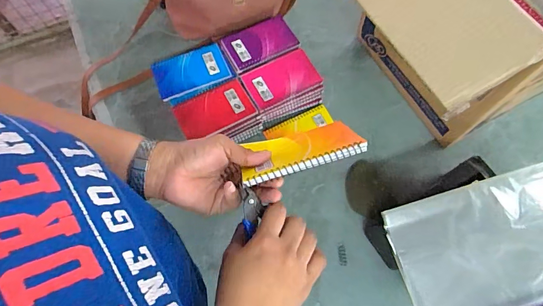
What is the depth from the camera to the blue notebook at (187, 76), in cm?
65.9
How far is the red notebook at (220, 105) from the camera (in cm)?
63.6
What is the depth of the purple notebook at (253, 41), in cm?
68.3
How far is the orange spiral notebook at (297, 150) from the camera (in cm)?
38.8
